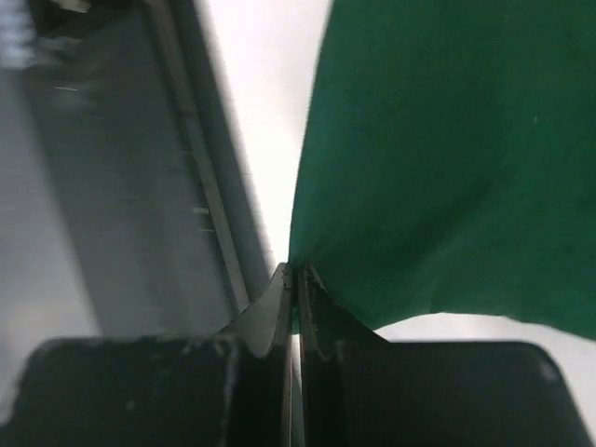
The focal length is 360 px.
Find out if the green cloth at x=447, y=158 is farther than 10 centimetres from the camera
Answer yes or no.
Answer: yes
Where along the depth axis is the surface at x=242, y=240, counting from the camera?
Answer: 25.0 centimetres
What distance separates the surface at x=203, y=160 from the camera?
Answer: 24.5 centimetres
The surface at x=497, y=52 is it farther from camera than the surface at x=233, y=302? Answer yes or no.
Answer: no
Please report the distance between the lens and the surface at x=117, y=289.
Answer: 28.3 centimetres
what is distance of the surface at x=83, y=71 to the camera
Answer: 25.4 centimetres
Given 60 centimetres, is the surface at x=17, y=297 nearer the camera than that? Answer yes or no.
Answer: yes
